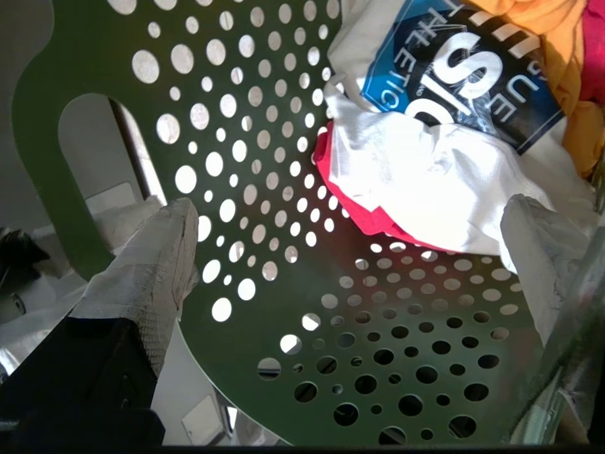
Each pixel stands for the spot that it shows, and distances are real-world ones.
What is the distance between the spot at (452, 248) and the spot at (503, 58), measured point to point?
16.1 centimeters
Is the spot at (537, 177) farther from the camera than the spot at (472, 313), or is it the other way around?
the spot at (472, 313)
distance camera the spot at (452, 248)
35.9 centimeters
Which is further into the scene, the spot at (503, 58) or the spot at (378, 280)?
the spot at (378, 280)
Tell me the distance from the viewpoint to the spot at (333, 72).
38.0 centimeters
